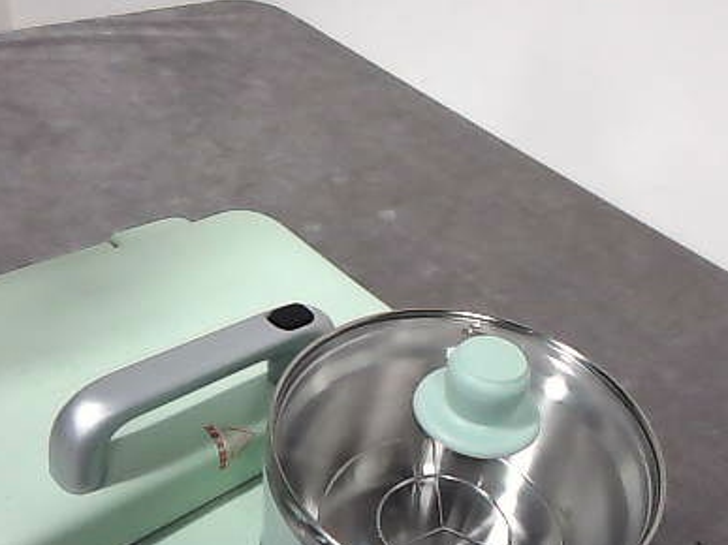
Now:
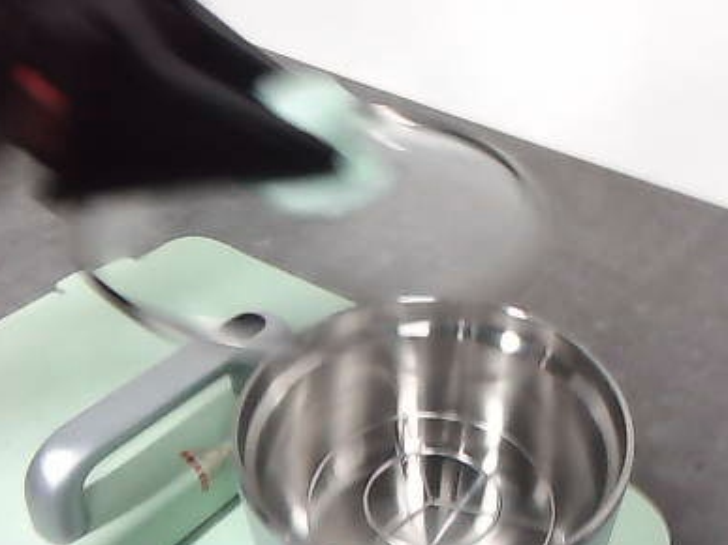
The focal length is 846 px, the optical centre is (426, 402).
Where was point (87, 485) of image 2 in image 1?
[113, 440]
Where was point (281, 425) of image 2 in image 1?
[316, 415]
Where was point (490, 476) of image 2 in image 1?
[503, 514]
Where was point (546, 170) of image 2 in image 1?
[600, 222]
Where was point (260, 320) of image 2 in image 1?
[306, 311]
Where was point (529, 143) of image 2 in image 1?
[589, 193]
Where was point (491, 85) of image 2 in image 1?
[562, 129]
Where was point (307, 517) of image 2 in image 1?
[320, 513]
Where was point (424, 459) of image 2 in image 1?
[441, 483]
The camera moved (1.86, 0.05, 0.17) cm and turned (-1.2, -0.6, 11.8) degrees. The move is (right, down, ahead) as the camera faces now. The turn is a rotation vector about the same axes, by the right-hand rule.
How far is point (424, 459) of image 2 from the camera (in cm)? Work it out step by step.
Match in image 1: (441, 483)
Lens distortion: small
With the camera's turn undone = (441, 483) rotated by (1.2, 0.6, -11.8) degrees = (464, 460)
Shift in x = 464 - 424 = 40 px
Pixels from centre = 464 - 426 = 38 px
Depth = (focal length * move right - pixels from centre * move ahead) / shift = (846 * 1.86 - 38 * 0.17) / 40 = (1573.56 - 6.46) / 40 = 1567.1 / 40 = 39.2 cm
